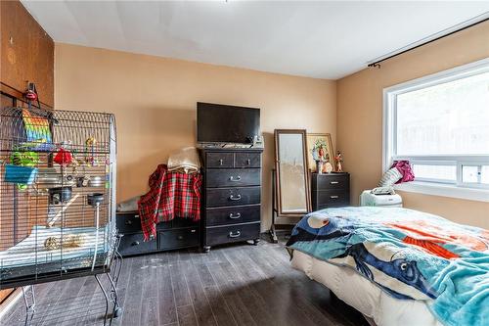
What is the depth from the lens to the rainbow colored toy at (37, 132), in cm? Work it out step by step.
Opposite edges: (27, 109), (34, 149)
Physical span across the view ≈ 32.2 cm
Apparent span = √((34 - 27)² + (149 - 109)²) = 41 px
Focal length ≈ 230 px
Distance = focal length × physical span / apparent span = 230 × 32.2 / 41 = 180.6 cm
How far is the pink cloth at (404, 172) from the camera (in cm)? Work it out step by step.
Opposite edges: (399, 160), (406, 182)
Physical span across the view ≈ 30.0 cm
Apparent span = √((406 - 399)² + (182 - 160)²) = 23 px
Distance = focal length × physical span / apparent span = 230 × 30.0 / 23 = 300.0 cm
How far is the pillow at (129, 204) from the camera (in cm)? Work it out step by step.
Opposite edges: (117, 211), (140, 196)
Physical span across the view ≈ 32.6 cm
Apparent span = √((140 - 117)² + (211 - 196)²) = 27 px
Distance = focal length × physical span / apparent span = 230 × 32.6 / 27 = 277.7 cm
